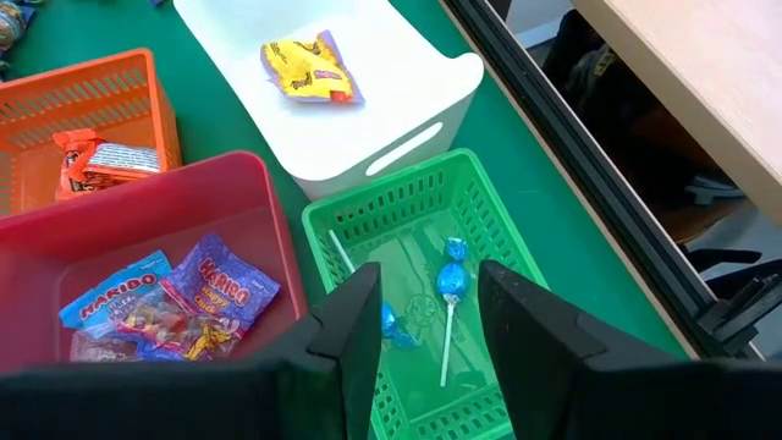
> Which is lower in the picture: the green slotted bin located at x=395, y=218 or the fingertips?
The fingertips
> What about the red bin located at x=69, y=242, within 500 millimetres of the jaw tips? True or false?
True
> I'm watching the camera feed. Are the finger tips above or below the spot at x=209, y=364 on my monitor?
Above
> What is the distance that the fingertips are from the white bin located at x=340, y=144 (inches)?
8.8 inches
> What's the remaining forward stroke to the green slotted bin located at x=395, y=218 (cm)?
16.5 centimetres
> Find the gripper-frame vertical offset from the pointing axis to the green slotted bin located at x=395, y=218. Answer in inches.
Down by 1.6 inches
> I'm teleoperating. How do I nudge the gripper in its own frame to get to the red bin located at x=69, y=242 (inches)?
Left by 8.9 inches, down by 2.0 inches and forward by 5.7 inches
